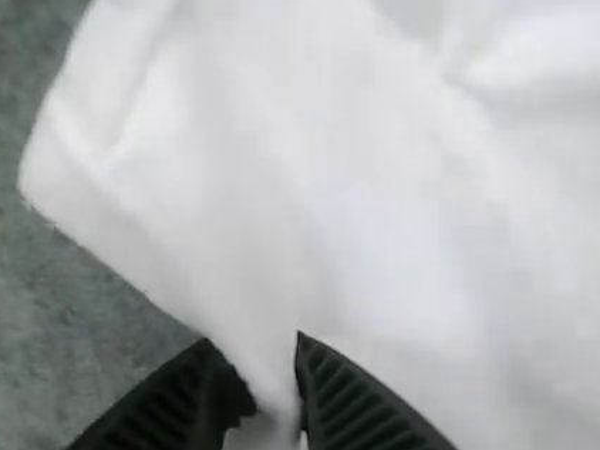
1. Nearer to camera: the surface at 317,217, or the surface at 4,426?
The surface at 317,217.
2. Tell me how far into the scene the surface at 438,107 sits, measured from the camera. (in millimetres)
Roughly 118mm.
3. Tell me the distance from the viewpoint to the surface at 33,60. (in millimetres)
Roughly 113mm.
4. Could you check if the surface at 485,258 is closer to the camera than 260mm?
Yes.
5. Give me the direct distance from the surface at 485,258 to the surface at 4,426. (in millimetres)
Roughly 112mm.
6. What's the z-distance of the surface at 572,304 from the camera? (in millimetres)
Roughly 131mm.
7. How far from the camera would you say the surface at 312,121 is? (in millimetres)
Roughly 119mm.
